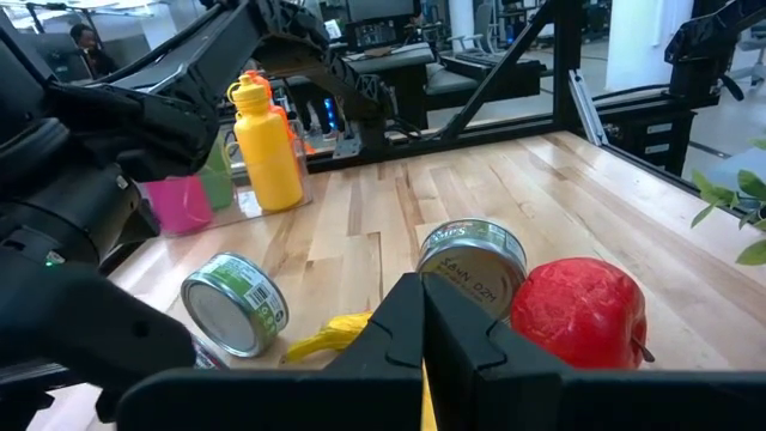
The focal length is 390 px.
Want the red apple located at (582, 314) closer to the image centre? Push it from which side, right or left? Right
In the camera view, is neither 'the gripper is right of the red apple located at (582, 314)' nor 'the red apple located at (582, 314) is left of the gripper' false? No
